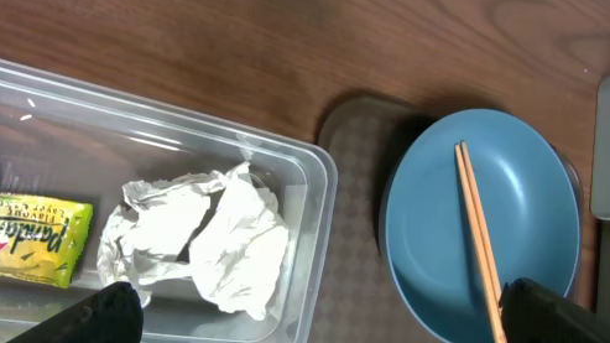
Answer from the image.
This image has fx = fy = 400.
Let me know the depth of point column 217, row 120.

9.2 in

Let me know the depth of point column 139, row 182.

10.6 in

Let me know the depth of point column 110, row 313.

3.3 in

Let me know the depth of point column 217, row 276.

11.1 in

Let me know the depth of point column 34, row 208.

10.8 in

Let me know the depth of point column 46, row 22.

11.6 in

